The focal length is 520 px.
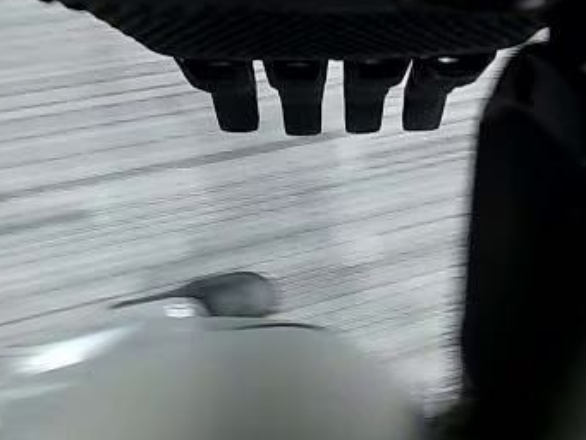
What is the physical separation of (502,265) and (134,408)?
125 millimetres

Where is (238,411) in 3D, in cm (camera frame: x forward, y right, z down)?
(15.3, -1.5, 5.5)

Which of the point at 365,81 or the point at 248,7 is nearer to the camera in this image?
the point at 248,7

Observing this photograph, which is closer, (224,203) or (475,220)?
(475,220)

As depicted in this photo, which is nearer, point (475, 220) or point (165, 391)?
point (475, 220)

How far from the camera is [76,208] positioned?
0.570 m

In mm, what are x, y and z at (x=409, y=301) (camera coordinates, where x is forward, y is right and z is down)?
(619, 144, 98)

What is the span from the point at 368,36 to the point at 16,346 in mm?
594

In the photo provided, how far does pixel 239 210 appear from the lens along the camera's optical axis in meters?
0.591

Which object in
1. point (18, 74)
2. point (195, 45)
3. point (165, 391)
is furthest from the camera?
point (18, 74)

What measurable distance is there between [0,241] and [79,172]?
0.103m

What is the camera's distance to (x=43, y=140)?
568 millimetres

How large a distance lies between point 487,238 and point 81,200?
0.563 m

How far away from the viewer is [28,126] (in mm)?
566

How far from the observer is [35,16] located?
56.9 cm

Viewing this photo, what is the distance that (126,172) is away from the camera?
57.7 centimetres

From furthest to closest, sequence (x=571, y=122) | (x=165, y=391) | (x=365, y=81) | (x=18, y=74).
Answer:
(x=18, y=74) > (x=165, y=391) > (x=365, y=81) > (x=571, y=122)

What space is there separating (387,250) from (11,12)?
1.570 ft

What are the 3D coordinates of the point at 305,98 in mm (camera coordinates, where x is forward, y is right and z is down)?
(146, 4, -34)

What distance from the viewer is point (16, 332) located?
0.563 metres

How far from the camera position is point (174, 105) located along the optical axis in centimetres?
58.5

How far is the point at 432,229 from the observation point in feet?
2.052

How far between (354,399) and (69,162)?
20.95 inches
